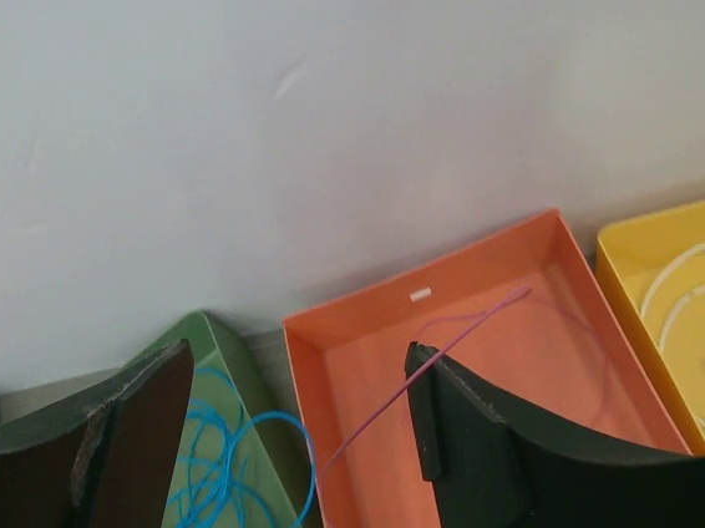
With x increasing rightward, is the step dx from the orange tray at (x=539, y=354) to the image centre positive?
no
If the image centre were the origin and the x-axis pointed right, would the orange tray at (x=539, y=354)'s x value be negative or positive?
positive
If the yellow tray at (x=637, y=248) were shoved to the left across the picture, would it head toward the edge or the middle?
the middle
